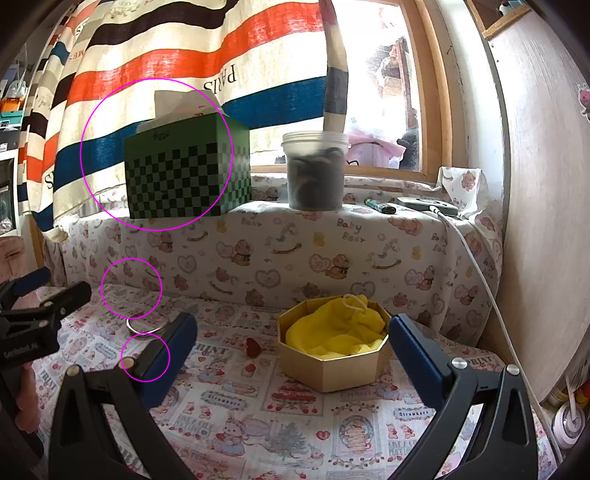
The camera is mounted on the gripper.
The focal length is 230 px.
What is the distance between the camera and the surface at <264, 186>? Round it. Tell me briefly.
Around 15 inches.
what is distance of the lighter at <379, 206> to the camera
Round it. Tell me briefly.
Its depth is about 11 inches.
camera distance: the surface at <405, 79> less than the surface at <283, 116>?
No
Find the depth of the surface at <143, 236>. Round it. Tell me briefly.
Maybe 13 inches.
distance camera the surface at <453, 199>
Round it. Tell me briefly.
It's 12 inches away.
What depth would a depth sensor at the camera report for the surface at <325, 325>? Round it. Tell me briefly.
About 10 inches from the camera.
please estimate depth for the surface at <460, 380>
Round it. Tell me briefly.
I'd say 2 inches.
